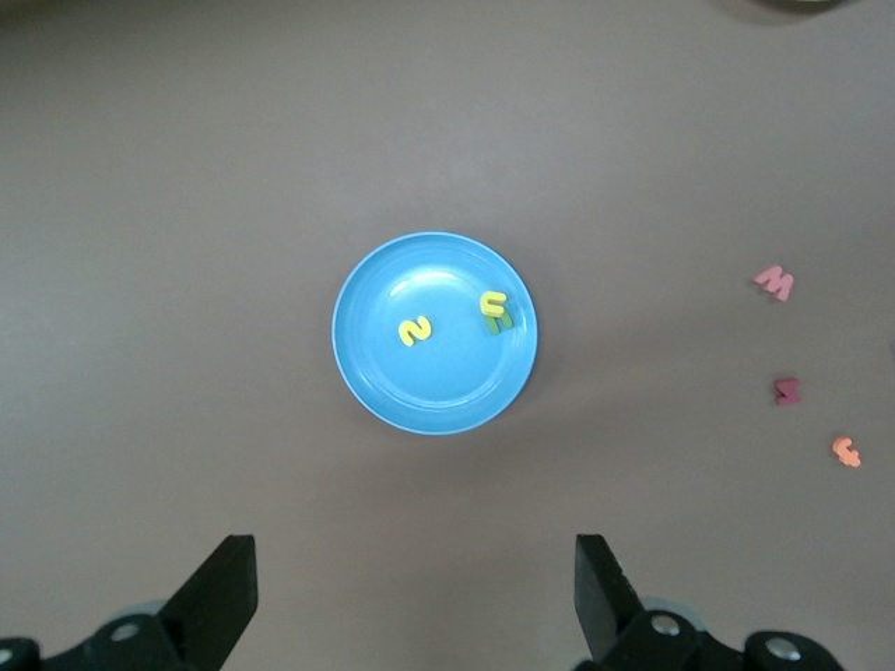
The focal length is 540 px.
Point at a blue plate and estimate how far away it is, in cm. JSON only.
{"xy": [449, 383], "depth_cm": 54.5}
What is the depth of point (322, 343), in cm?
55.5
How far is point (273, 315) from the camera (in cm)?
55.3
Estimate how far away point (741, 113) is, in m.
0.500
